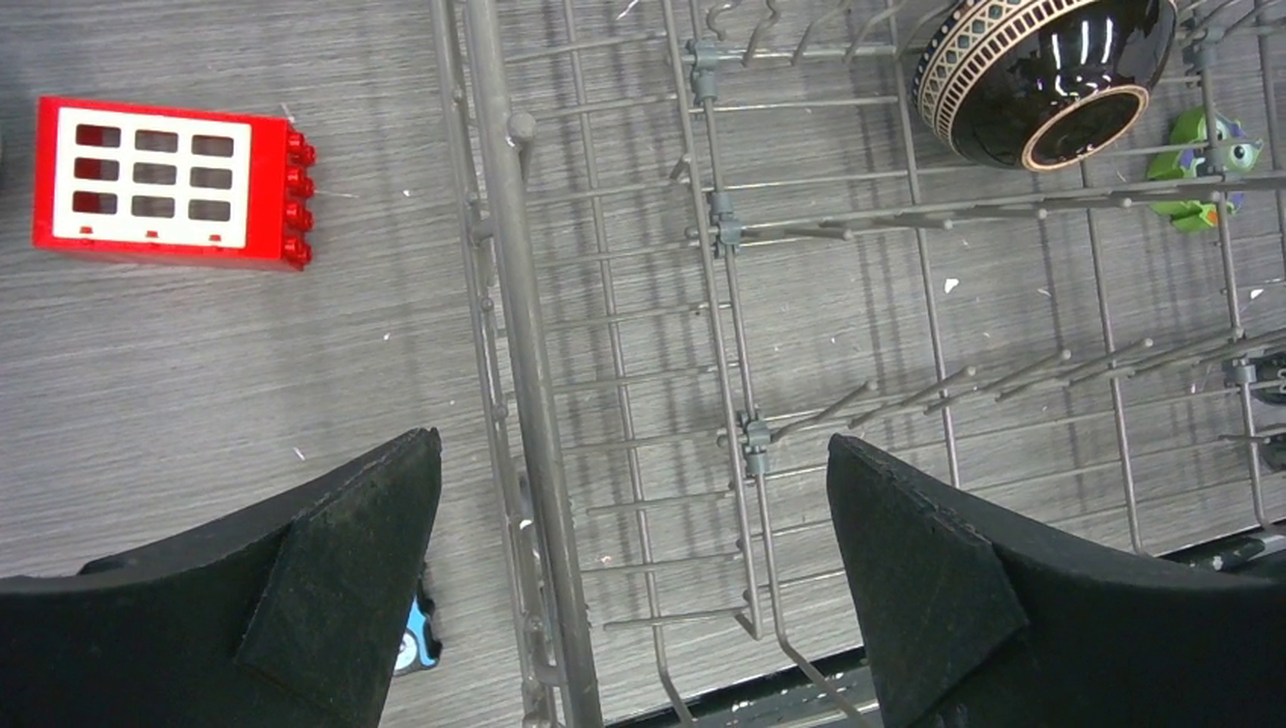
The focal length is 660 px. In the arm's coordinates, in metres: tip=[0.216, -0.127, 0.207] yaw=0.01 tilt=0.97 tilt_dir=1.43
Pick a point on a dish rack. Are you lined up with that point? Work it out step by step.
Dish rack: pixel (734, 238)
Spot straight below the gripper: (558, 432)
Offset right in the picture ≈ 0.082 m
Offset up in the picture ≈ 0.095 m
Picture right, in the arm's axes = (cos(yaw), sin(yaw)) = (cos(0.01), sin(0.01)) = (1.000, 0.010)
Picture up, in the arm's axes = (-sin(yaw), cos(yaw)) = (-0.010, 1.000)
Move = offset right * picture right + offset up * picture up = 0.082 * (1.000, 0.010) + 0.095 * (-0.010, 1.000) = (0.081, 0.096) m
New position = tip + move = (0.216, -0.127) + (0.081, 0.096) = (0.297, -0.031) m
Length of the move = sqrt(0.081^2 + 0.096^2) = 0.126 m
Lined up (within 0.02 m)? 0.126 >= 0.02, so no
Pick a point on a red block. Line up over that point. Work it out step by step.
Red block: pixel (172, 185)
Spot straight below the gripper: (558, 432)
Offset right in the picture ≈ -0.168 m
Offset up in the picture ≈ 0.107 m
Picture right, in the arm's axes = (cos(yaw), sin(yaw)) = (cos(0.01), sin(0.01)) = (1.000, 0.010)
Picture up, in the arm's axes = (-sin(yaw), cos(yaw)) = (-0.010, 1.000)
Move = offset right * picture right + offset up * picture up = -0.168 * (1.000, 0.010) + 0.107 * (-0.010, 1.000) = (-0.169, 0.105) m
New position = tip + move = (0.216, -0.127) + (-0.169, 0.105) = (0.047, -0.022) m
Length of the move = sqrt((-0.169)^2 + 0.105^2) = 0.199 m
Lined up before the move (within 0.02 m)? 0.199 >= 0.02, so no
